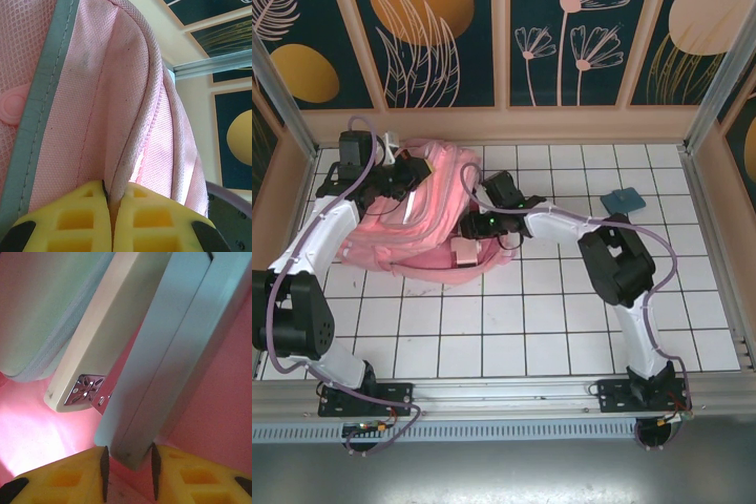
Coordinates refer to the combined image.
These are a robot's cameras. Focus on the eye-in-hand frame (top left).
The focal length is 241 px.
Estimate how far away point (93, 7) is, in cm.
10.9
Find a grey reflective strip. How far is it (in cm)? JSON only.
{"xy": [44, 112], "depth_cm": 10.2}
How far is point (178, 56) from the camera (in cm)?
79.9
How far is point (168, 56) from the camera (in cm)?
79.7
